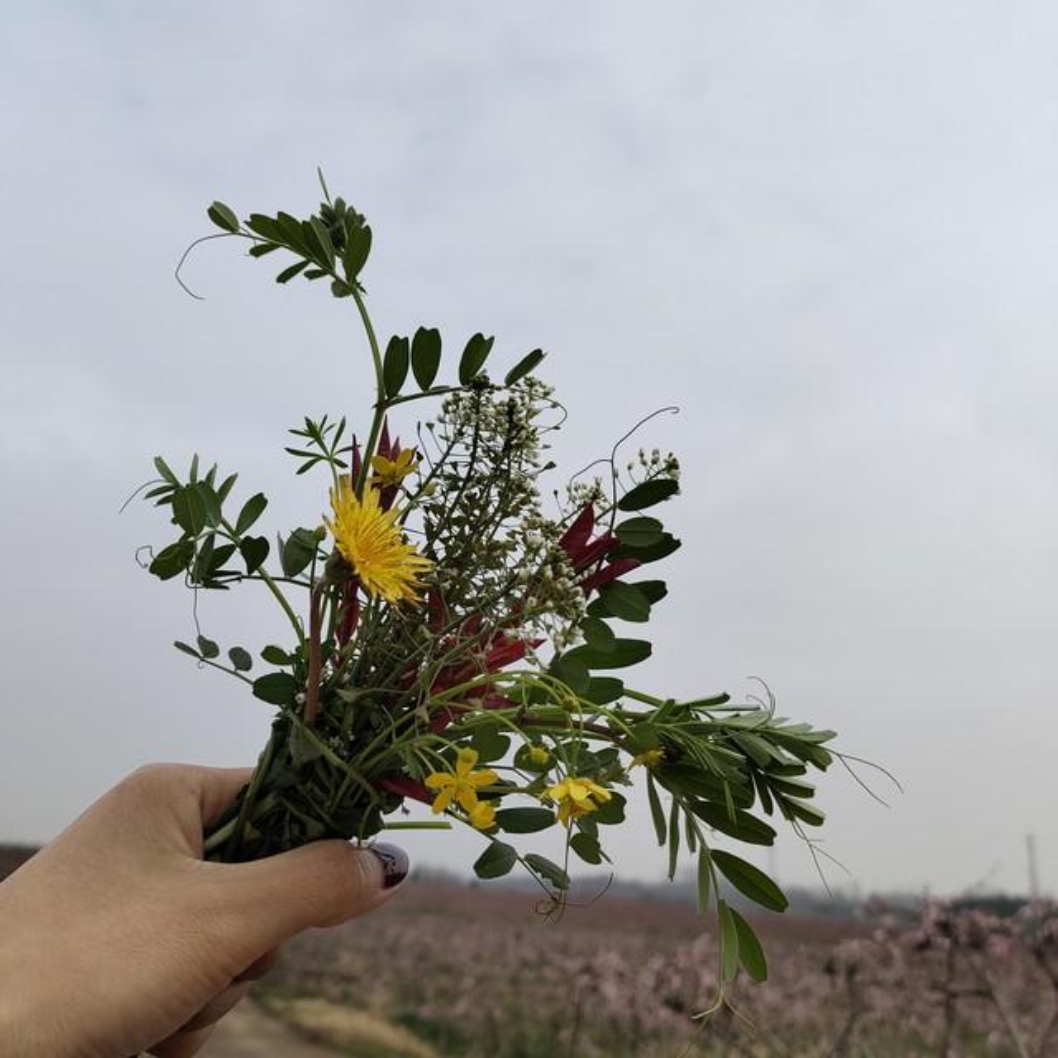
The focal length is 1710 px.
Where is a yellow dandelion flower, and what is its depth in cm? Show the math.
Location: (374, 544)
Endpoints: (338, 488), (412, 599)
Apparent span = sqrt((412 - 338)^2 + (599 - 488)^2) = 133 px
Actual span: about 4.5 cm
Depth = focal length * actual span / apparent span = 1710 * 4.5 / 133 = 57.9 cm
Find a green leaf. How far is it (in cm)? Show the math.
Location: (612, 655)
Endpoints: (566, 657), (652, 650)
Apparent span = sqrt((652 - 566)^2 + (657 - 650)^2) = 86 px
Actual span: about 3.1 cm
Depth = focal length * actual span / apparent span = 1710 * 3.1 / 86 = 61.6 cm
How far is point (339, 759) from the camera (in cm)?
60.2
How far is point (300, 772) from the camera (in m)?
0.62
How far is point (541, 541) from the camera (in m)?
0.60
